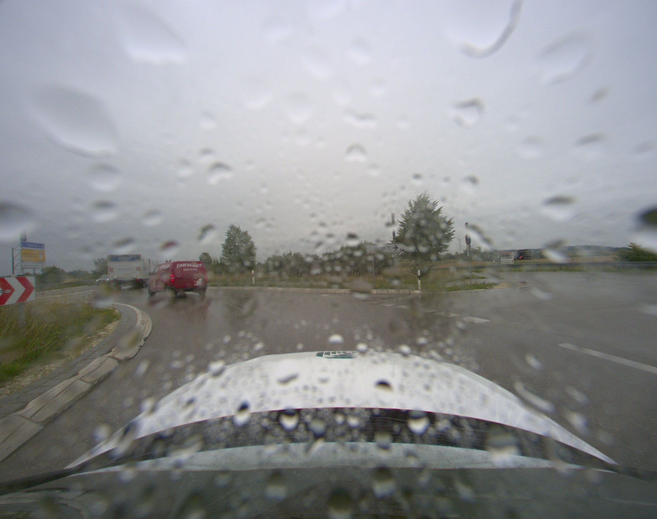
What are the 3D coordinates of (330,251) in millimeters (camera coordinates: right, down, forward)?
(-305, -711, 25530)

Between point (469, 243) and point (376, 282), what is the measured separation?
5.95 meters

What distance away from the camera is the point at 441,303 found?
8199 millimetres

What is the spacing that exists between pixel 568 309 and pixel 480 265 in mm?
25865

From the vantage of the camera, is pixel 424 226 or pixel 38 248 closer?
pixel 424 226

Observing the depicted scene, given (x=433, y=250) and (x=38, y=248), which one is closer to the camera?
(x=433, y=250)

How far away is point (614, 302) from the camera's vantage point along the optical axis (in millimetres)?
7513

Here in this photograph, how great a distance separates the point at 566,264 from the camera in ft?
73.0

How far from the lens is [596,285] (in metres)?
12.0

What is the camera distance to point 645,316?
560 cm

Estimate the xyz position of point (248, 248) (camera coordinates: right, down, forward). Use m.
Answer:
(-9.72, -1.04, 28.24)

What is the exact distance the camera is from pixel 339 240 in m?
13.0

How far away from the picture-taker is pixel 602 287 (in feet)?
35.7

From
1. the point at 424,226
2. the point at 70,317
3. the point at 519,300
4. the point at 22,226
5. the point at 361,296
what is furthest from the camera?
the point at 22,226

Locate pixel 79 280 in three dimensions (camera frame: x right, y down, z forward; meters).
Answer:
(-44.65, 3.98, 43.24)

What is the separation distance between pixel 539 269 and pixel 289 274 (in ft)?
81.5

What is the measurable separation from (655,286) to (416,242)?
37.7 ft

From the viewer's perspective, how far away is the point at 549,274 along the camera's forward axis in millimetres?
20057

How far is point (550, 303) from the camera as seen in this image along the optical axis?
758cm

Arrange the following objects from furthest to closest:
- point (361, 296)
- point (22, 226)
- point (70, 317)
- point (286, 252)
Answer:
point (286, 252) → point (22, 226) → point (361, 296) → point (70, 317)

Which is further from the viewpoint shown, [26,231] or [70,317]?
[26,231]

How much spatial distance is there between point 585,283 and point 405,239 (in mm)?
9966

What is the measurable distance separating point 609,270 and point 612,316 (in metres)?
20.1
